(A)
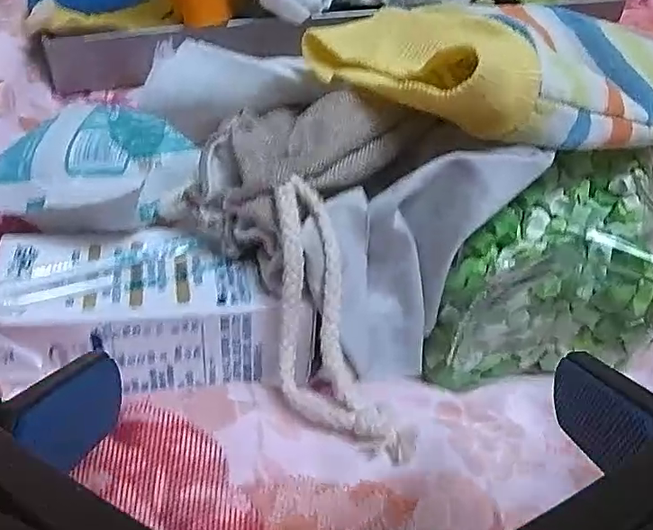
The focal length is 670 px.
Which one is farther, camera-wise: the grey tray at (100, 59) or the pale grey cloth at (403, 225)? The grey tray.
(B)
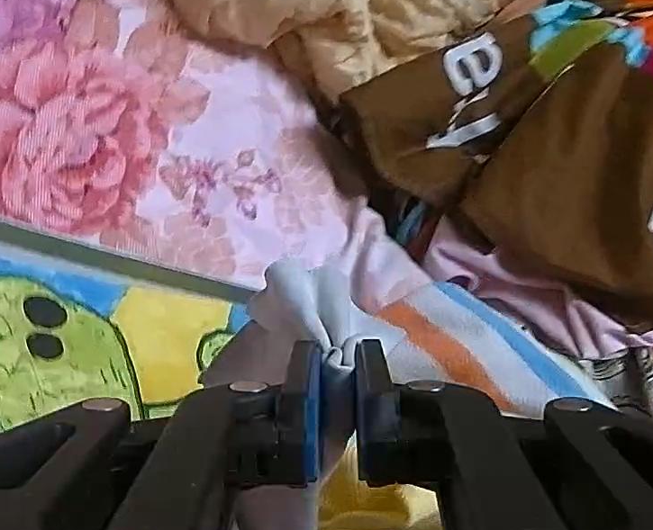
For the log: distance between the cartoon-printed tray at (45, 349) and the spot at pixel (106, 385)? About 3.6 cm.
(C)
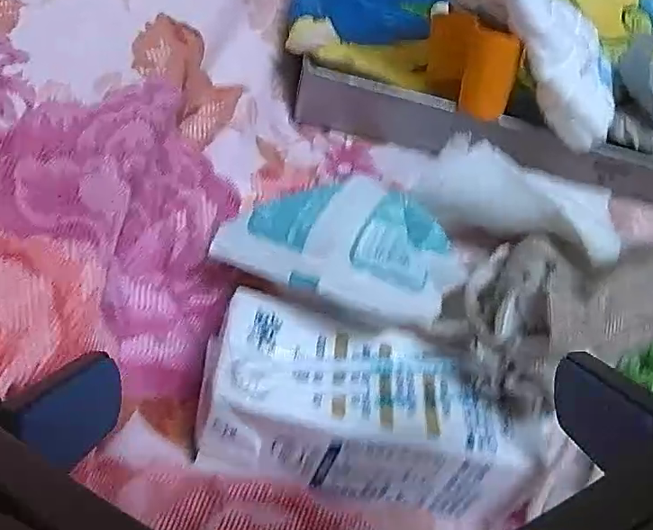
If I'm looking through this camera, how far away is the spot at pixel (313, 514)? About 19.4 cm.
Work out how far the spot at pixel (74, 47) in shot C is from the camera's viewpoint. About 23.3 cm.
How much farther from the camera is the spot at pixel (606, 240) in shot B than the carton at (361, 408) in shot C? 26.5 cm.
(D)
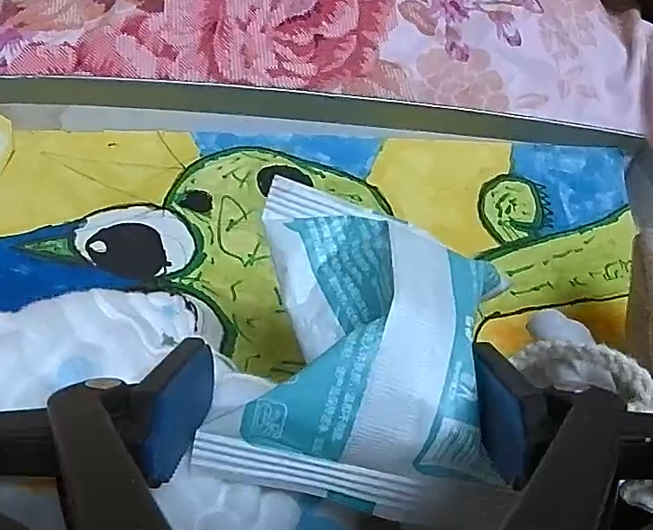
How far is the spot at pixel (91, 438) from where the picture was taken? About 8.5 cm.
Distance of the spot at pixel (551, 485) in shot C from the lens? About 19.9 cm.
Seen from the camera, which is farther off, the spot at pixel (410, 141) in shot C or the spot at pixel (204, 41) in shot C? The spot at pixel (410, 141) in shot C.
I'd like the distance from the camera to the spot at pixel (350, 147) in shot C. About 31.5 cm.
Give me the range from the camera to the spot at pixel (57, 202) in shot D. About 27.1 cm.
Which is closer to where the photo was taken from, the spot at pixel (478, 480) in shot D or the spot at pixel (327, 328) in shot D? The spot at pixel (478, 480) in shot D.
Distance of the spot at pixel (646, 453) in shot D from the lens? About 8.9 cm.
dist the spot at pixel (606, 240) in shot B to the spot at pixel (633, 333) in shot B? About 7.6 cm.
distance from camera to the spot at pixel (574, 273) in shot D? About 29.0 cm.
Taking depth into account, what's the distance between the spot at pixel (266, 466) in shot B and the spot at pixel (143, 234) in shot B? About 34.2 cm.
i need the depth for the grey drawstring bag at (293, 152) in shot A About 20.8 cm.
